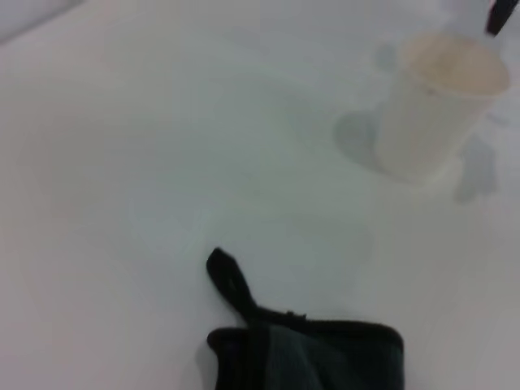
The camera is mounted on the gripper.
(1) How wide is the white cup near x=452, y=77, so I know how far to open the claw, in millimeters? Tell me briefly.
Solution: Side to side, the width of the white cup near x=452, y=77 is about 57 mm.
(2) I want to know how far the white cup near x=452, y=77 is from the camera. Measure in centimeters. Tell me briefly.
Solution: From where the picture was taken, the white cup near x=452, y=77 is about 33.1 cm away.
